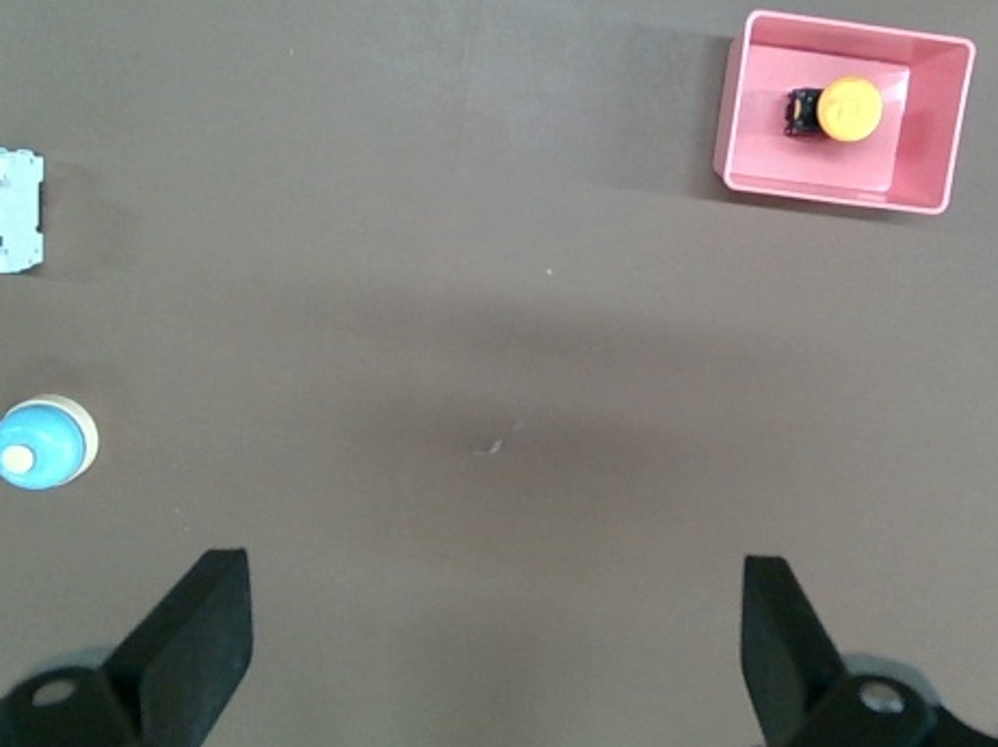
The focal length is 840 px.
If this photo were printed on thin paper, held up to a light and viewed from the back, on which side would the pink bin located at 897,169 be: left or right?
left
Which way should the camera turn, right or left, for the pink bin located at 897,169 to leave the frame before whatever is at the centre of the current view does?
left
